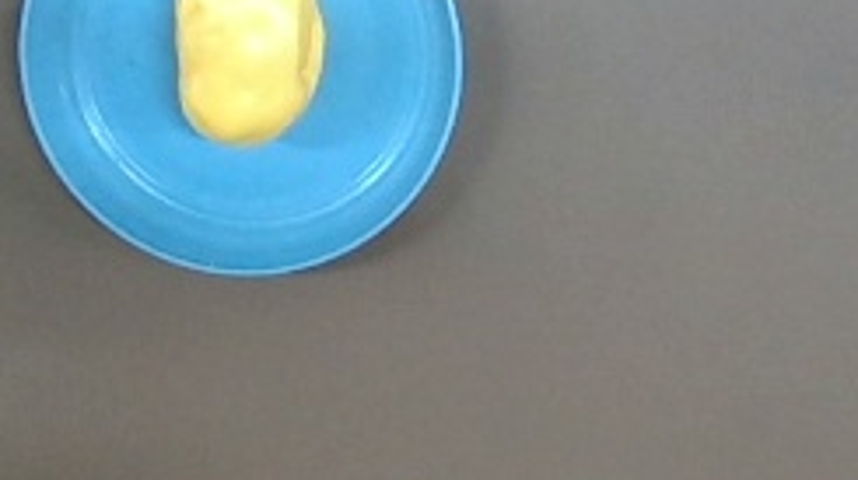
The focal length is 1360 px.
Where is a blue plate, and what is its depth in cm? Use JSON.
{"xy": [281, 208], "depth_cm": 62.9}
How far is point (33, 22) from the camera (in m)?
0.602
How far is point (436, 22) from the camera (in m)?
0.612
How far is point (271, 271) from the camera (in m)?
0.623
